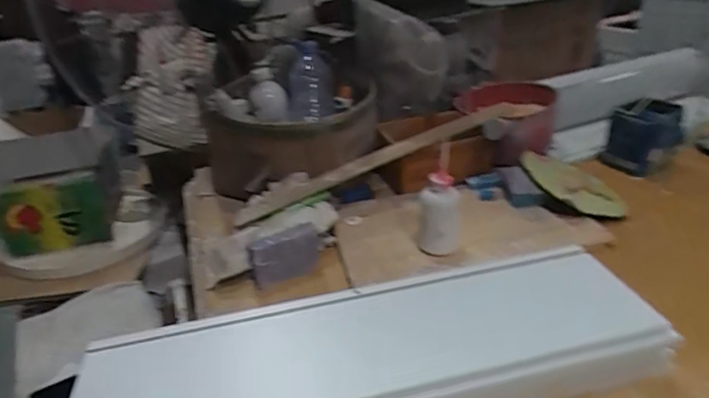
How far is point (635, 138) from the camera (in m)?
0.84
